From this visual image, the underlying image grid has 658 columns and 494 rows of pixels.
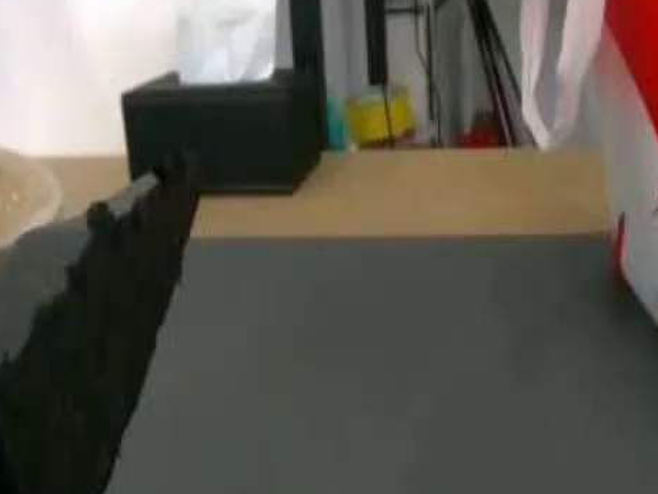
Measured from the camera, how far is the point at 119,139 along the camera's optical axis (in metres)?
1.032

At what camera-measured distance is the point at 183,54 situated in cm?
86.8

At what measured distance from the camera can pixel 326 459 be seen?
40.8 centimetres

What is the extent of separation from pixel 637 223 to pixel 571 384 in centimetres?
8.8

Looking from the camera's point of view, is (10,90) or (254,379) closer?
(254,379)

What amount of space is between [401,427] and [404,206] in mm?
335

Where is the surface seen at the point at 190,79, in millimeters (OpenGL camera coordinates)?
(-165, 154, -868)

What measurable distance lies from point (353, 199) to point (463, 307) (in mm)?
258

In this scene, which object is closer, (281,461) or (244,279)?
(281,461)

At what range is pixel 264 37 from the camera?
84.2 cm

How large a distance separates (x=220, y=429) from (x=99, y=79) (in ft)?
2.227

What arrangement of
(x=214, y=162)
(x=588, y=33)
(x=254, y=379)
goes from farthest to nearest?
1. (x=214, y=162)
2. (x=254, y=379)
3. (x=588, y=33)

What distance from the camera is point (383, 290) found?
571 mm

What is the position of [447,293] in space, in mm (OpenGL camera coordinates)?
(96, -28, -553)

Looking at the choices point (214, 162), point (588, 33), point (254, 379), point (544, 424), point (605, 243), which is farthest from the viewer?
point (214, 162)

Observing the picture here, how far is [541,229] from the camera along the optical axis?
2.111 feet

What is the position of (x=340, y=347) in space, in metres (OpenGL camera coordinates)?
(0.010, -0.054, -0.507)

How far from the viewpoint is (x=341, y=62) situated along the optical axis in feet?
4.566

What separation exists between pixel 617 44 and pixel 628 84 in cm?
1.9

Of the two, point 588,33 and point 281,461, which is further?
point 281,461

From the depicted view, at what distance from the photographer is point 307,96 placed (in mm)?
844

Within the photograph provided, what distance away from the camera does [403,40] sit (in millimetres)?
1919

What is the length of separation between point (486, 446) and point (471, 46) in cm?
264.4
